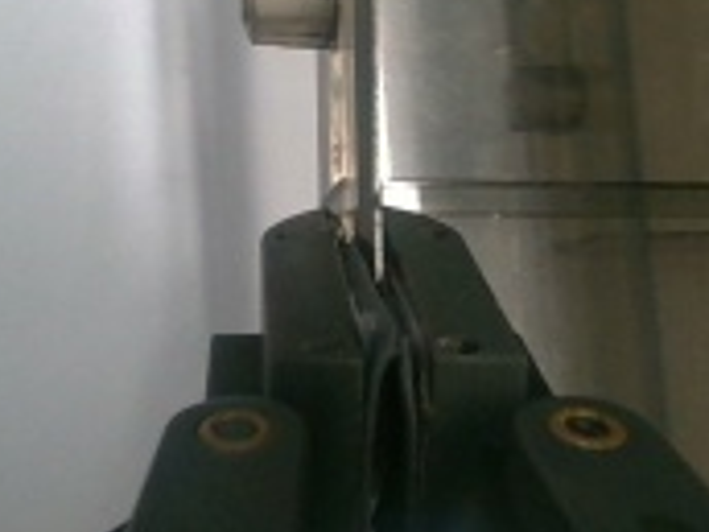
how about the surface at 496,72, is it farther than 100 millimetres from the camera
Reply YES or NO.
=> YES
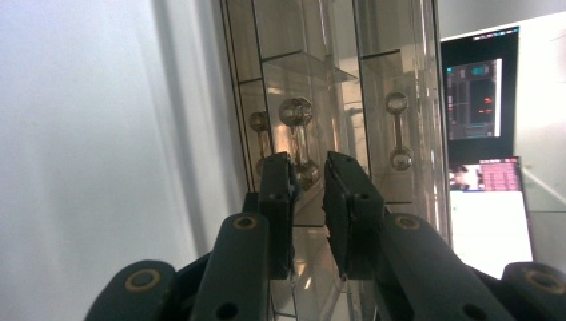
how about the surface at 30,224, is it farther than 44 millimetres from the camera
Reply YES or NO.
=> YES
